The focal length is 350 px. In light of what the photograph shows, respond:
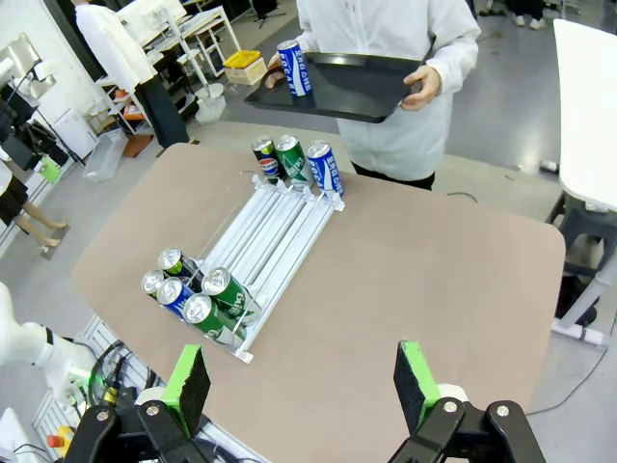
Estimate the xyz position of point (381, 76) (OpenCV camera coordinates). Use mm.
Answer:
(154, -354, 690)

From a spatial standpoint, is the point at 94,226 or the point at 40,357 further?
the point at 94,226

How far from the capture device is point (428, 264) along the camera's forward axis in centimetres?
61.1

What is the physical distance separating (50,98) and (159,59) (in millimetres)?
1823

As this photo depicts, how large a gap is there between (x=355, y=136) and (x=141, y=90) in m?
2.028

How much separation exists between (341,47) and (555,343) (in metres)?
1.470

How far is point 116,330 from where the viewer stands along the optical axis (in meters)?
0.733

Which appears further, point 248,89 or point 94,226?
point 248,89

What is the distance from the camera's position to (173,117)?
8.122 feet

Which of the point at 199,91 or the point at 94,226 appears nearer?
the point at 94,226

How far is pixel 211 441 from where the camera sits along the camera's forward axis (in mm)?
668

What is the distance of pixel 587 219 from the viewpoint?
1.039 metres

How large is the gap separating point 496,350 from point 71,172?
14.595 ft

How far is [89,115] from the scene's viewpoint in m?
3.300

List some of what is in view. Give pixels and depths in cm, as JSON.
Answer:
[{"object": "tan table", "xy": [406, 280], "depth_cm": 60.6}]

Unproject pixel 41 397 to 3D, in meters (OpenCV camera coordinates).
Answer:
(-1.871, 1.097, 1.756)

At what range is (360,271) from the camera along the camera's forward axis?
64.4 centimetres

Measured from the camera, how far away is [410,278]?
0.607 m
